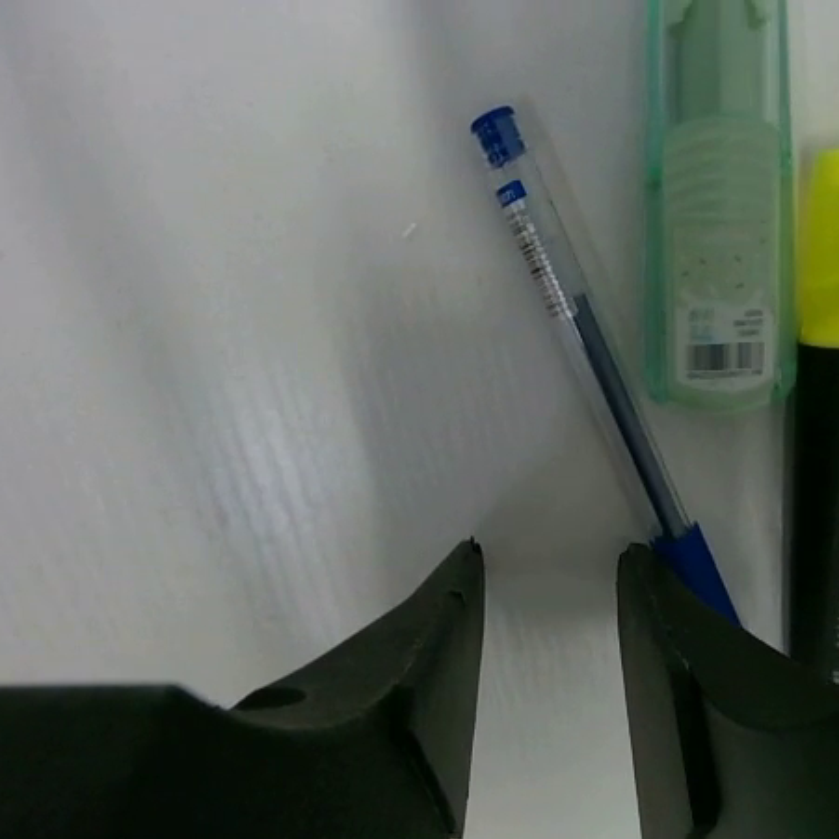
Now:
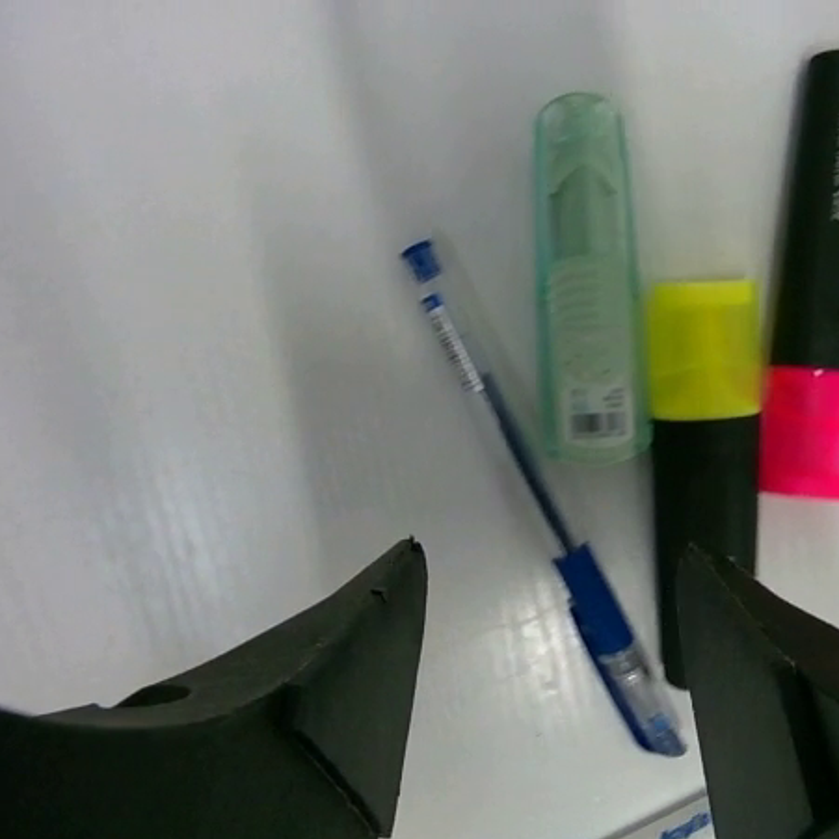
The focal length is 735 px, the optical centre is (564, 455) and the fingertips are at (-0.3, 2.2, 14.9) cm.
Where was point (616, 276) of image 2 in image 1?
[760, 146]
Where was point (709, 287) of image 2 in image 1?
out of view
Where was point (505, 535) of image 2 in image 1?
[597, 508]
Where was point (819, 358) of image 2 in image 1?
out of view
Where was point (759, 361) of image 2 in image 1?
out of view
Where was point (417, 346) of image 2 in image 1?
[497, 268]
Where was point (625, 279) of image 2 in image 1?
[773, 152]
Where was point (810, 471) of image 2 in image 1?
out of view
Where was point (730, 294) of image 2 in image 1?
out of view
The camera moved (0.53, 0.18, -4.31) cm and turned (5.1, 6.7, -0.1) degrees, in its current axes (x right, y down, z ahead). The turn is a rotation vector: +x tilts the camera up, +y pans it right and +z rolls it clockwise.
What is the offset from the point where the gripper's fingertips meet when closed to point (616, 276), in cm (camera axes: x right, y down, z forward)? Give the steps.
In image 1: (760, 146)
Lens distortion: small
Without the rotation = (760, 146) rotated by (-5.1, -6.7, 0.1) degrees = (666, 227)
Disparity in x = 666 - 616 = 50 px
Pixels from centre = 666 - 564 = 102 px
Depth = (focal length * move right - pixels from centre * move ahead) / disparity = (735 * 0.53 - 102 * (-4.31)) / 50 = (389.55 - (-439.62)) / 50 = 829.17 / 50 = 16.6 cm
Right of the camera = (x - centre x) * depth / focal length = (616 - 564) * 16.6 / 735 = 1.2 cm
Down from the camera = (y - centre y) * depth / focal length = (276 - 455) * 16.6 / 735 = -4.0 cm
From the fingertips = (right, down, depth) - fingertips = (1.2, -4.0, 16.6) - (-0.3, 2.2, 14.9) = (1.5, -6.2, 1.7) cm
Between the fingers? no
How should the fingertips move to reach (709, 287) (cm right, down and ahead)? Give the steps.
In image 1: out of view, so can't triangulate
Depth by eye ≈ 16.8 cm
Right of the camera = (x - centre x) * depth / focal length = (709 - 564) * 16.8 / 735 = 3.3 cm
Down from the camera = (y - centre y) * depth / focal length = (287 - 455) * 16.8 / 735 = -3.8 cm
From the fingertips = (right, down, depth) - fingertips = (3.3, -3.8, 16.8) - (-0.3, 2.2, 14.9) = (3.6, -6.0, 1.9) cm
Between the fingers? no
